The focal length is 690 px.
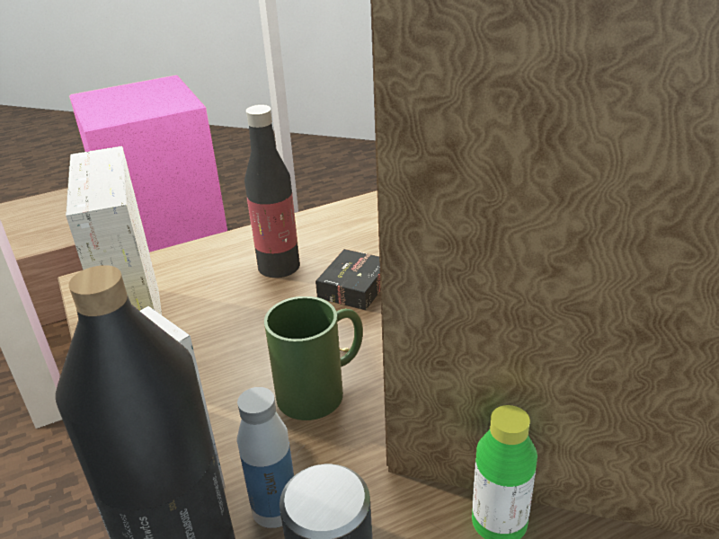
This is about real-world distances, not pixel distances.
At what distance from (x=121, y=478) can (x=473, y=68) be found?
0.34m

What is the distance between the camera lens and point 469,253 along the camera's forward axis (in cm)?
50.7

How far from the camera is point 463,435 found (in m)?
0.61

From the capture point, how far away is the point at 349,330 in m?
0.85

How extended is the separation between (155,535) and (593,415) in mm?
344

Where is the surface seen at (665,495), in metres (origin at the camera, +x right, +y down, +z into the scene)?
(0.257, 0.190, 0.581)

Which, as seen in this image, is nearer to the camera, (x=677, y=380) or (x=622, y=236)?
(x=622, y=236)

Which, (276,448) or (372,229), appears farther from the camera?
(372,229)

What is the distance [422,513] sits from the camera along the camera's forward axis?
0.63 m

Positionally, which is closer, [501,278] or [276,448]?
[501,278]

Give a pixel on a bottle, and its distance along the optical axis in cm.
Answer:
(270,199), 88.9 cm

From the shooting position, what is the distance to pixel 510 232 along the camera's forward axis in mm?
488

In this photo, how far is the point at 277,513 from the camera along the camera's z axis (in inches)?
24.15

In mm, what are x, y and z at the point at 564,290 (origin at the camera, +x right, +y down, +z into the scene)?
(148, 15, 501)

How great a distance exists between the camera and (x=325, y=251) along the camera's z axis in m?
1.01

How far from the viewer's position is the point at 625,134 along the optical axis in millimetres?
427

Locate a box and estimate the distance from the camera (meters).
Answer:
(350, 279), 0.893 meters

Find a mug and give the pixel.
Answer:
[308,358]

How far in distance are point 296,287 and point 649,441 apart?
0.51 meters

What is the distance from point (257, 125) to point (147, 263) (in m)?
0.21
